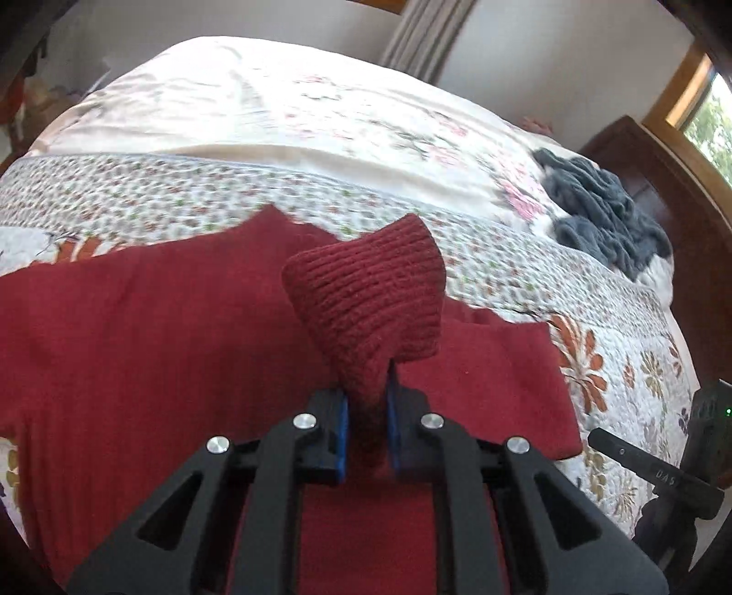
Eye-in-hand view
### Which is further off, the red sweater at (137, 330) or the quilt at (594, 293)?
quilt

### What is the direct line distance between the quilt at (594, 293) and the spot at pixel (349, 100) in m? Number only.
0.669

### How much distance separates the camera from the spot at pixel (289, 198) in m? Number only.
0.291

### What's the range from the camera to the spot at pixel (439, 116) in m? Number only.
0.647

